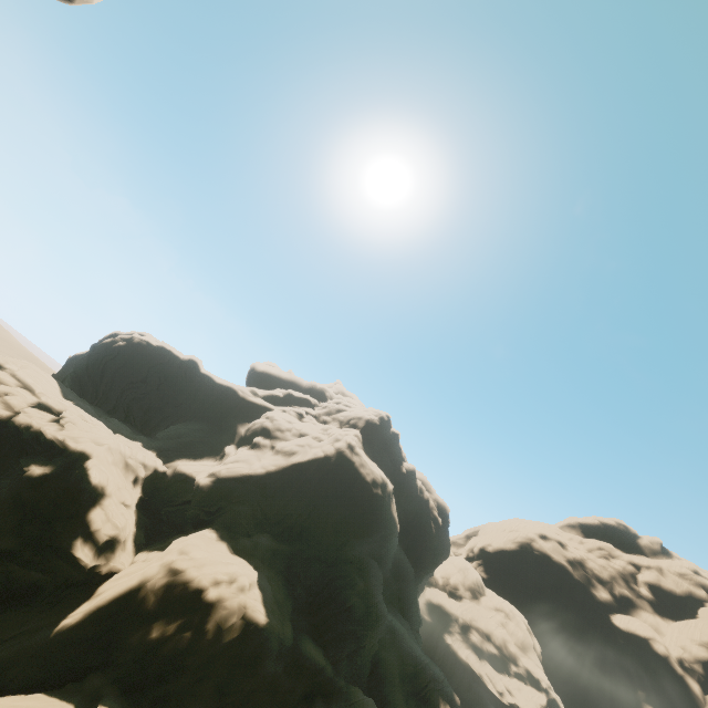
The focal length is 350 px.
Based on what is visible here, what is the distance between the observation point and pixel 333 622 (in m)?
32.1

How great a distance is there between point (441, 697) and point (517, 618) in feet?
160

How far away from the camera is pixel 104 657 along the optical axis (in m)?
20.7

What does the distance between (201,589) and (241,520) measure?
889cm

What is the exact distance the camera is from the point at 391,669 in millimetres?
35938

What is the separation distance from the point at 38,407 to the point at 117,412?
58.3 feet

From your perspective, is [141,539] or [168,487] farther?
[168,487]

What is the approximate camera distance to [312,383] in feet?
224

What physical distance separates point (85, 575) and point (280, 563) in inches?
588

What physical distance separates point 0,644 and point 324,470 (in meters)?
26.6

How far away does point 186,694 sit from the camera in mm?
20719

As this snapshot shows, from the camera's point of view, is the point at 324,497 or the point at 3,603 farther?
the point at 324,497

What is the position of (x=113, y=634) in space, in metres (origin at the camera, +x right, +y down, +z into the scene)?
(-14.51, 16.91, 21.34)

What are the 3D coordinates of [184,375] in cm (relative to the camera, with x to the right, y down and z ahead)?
(-2403, 305, 5009)

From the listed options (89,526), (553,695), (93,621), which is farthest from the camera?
(553,695)

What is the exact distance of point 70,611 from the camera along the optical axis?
21906 millimetres

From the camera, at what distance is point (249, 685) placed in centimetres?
2350

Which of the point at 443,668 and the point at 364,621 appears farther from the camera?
the point at 443,668

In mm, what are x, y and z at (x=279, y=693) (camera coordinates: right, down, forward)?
(-5372, 24394, 25469)

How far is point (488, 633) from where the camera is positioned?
71.3 meters

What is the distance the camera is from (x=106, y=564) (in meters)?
24.3

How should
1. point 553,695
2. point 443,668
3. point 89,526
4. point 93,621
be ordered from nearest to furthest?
point 93,621, point 89,526, point 553,695, point 443,668

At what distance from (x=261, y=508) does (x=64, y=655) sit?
56.7 feet
